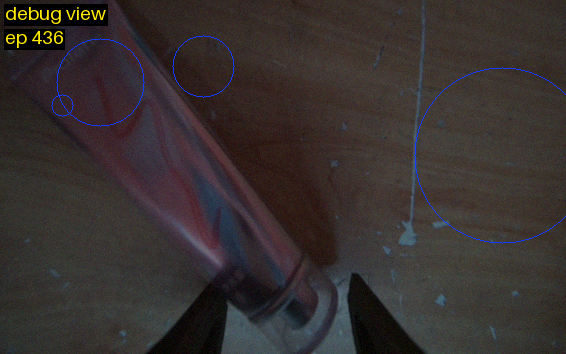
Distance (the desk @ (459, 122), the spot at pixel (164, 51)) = 15.4 centimeters
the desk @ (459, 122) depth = 10.9 centimeters
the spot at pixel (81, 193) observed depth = 9.1 centimeters
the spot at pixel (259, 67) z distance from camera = 9.5 centimeters
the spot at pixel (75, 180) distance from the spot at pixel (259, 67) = 9.8 centimeters
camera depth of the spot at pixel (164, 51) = 9.0 centimeters
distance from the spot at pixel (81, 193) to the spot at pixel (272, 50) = 10.8 centimeters
